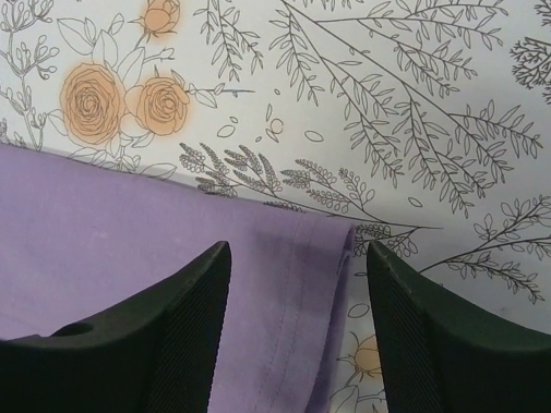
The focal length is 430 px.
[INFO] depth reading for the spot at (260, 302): 0.179 meters
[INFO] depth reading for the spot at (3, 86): 0.230 meters
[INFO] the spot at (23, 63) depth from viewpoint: 0.223 meters
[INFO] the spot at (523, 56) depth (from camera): 0.139 meters
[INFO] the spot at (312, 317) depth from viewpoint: 0.171 meters
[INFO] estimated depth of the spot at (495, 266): 0.152 meters
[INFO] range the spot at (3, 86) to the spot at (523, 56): 0.244 meters
